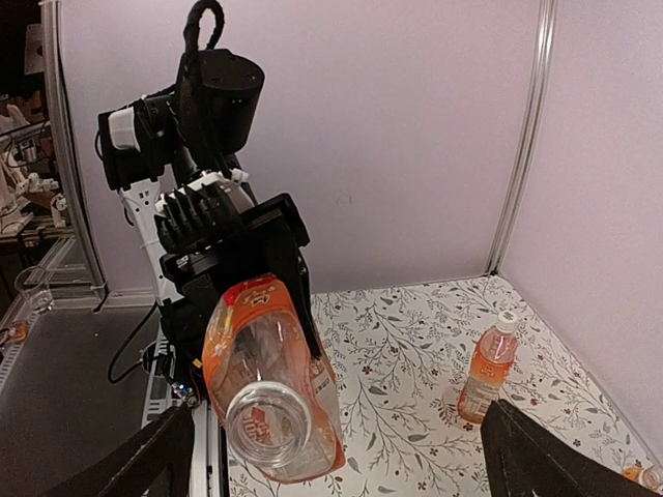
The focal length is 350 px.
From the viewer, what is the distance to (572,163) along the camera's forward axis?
2.086ft

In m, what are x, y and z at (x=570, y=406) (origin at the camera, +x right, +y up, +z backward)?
(0.447, -0.301, -0.514)

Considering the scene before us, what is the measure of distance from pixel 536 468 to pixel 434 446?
0.493 meters

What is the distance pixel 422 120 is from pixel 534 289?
498mm

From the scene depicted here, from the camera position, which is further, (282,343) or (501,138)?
(501,138)

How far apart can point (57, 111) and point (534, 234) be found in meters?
1.075

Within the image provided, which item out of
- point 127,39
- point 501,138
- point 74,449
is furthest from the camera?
point 501,138

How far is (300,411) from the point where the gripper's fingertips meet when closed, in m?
0.027

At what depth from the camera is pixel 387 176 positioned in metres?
0.746

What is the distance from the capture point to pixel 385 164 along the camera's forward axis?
0.730m

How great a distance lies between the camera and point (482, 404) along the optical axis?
458 millimetres

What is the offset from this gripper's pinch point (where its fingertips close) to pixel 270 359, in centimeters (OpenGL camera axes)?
(-2.8, 0.4, -5.0)

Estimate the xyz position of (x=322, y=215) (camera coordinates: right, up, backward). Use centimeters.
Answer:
(-2.2, 6.6, -76.1)

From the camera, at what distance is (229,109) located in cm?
21.4

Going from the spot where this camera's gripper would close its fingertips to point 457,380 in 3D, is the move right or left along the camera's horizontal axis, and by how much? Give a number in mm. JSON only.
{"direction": "right", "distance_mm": 226}

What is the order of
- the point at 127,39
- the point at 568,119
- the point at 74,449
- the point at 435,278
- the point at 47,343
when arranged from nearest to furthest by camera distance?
the point at 74,449 < the point at 127,39 < the point at 47,343 < the point at 568,119 < the point at 435,278

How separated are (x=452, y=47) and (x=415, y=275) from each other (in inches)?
22.13

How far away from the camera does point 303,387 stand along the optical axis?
0.142 meters

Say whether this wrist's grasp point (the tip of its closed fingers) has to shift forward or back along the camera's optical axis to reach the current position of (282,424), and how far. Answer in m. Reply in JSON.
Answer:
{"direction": "forward", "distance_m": 0.024}

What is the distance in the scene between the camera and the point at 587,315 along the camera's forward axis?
0.612 metres

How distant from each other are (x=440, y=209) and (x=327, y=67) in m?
0.421

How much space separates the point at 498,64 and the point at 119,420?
1.015 m

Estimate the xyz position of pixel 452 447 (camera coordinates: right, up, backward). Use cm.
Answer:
(18.5, -31.2, -46.6)

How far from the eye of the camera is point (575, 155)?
625 millimetres

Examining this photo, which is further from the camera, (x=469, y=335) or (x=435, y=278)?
(x=435, y=278)

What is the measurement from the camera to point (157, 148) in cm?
27.4
